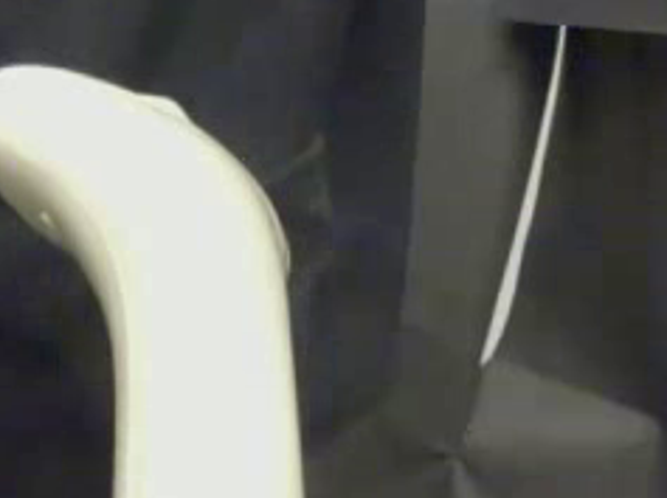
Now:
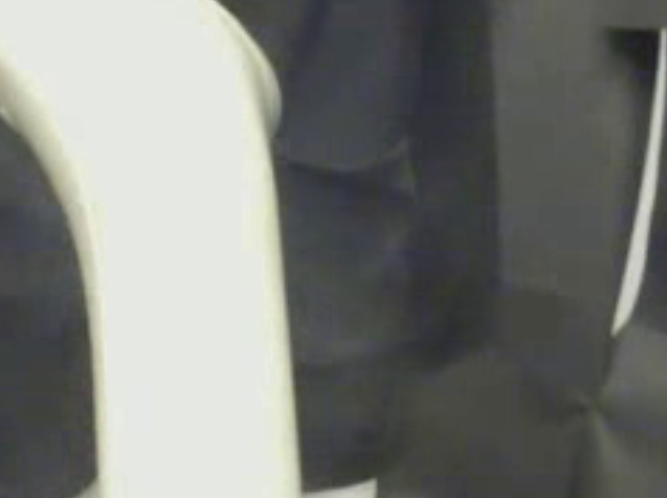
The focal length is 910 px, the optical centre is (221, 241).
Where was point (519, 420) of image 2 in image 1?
[352, 472]
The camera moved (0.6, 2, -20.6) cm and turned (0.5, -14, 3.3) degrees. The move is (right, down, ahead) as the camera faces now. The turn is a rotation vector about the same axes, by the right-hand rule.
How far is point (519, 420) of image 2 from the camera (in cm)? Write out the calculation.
Same point in image 1: (352, 472)
Lens distortion: too large to triangulate
Estimated depth ≈ 109.6 cm
